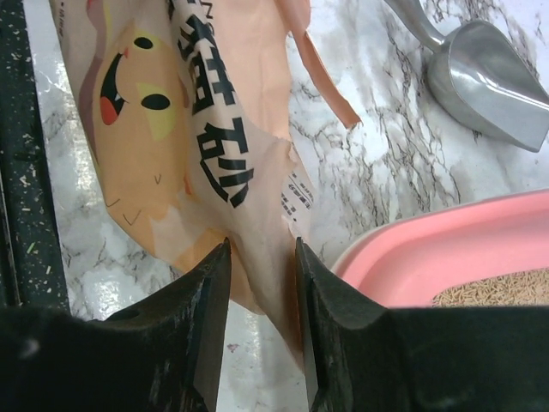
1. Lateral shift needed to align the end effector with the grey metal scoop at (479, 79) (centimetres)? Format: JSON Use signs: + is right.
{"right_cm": 21}
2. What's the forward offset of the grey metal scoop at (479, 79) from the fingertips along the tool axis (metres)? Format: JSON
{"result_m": 0.23}
